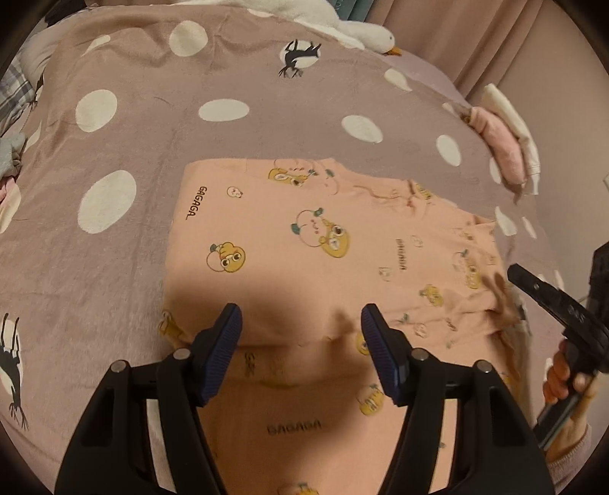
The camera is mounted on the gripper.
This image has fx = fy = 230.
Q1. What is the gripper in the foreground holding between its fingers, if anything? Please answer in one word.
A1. Nothing.

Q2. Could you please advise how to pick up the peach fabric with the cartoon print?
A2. Pinch a folded edge gently and lift it slowly so that it doesn't snag or pull the bedspread along.

Q3. Given 9 centimetres, is the peach garment near <304, 248> nearer the camera than that? Write 1 for yes and 0 for no.
A3. 0

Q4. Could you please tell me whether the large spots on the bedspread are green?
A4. No, they're off-white.

